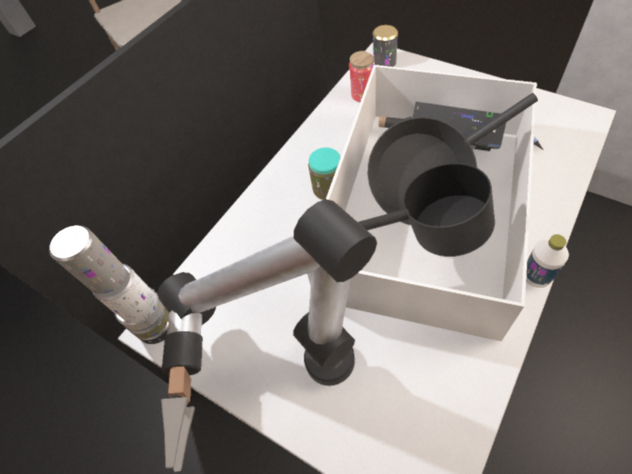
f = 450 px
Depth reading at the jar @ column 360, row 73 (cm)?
123.9 centimeters
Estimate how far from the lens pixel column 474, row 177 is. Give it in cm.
89.1 centimeters
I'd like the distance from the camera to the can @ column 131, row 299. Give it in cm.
83.2 centimeters
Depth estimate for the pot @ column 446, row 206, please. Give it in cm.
95.6 centimeters
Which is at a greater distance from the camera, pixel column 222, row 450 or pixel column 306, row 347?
pixel column 222, row 450
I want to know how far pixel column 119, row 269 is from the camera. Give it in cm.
80.4 centimeters
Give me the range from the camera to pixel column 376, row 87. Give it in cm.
120.2 centimeters
